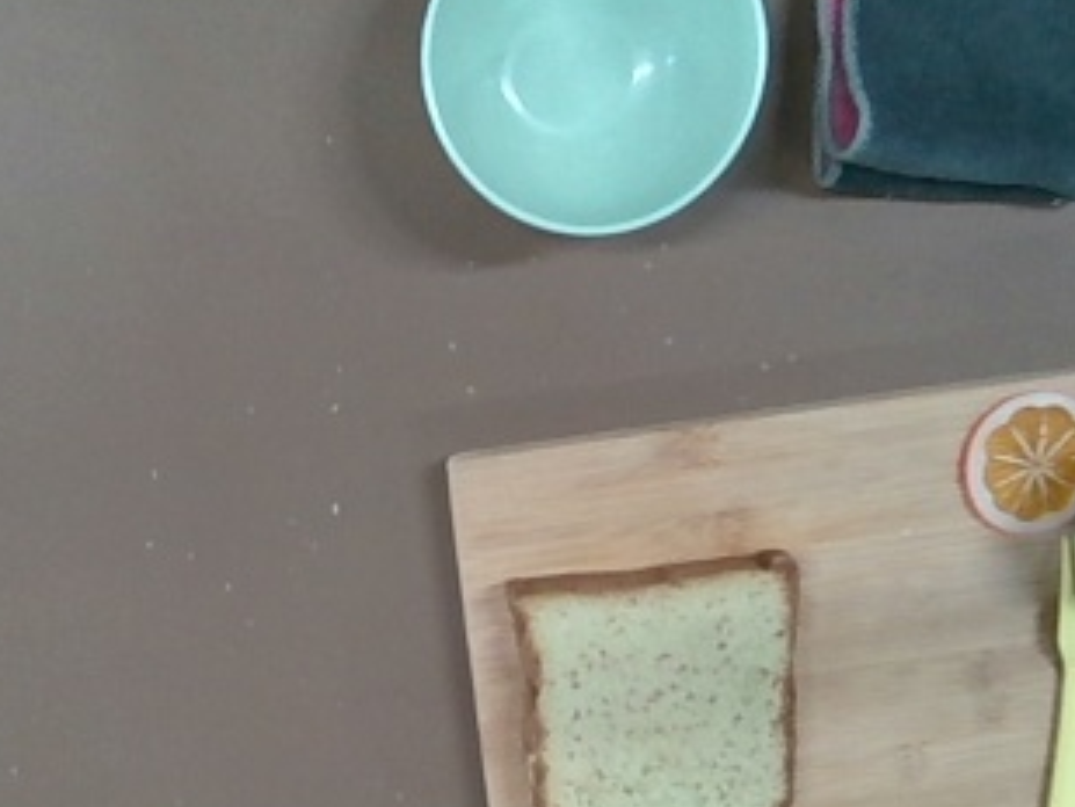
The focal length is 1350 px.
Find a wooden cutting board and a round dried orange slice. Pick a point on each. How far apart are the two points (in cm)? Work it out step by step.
Wooden cutting board: at (927, 613), depth ≈ 55.2 cm
Round dried orange slice: at (1034, 450), depth ≈ 53.2 cm
Gap across the image ≈ 7.5 cm
Depth gap = 55.2 - 53.2 = 2.0 cm
Straight-line distance = sqrt(gap across the image^2 + depth gap^2) = sqrt(7.5^2 + 2.0^2) = 7.8 cm
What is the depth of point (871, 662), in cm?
55.7
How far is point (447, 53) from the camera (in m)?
0.478
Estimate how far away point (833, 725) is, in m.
0.563
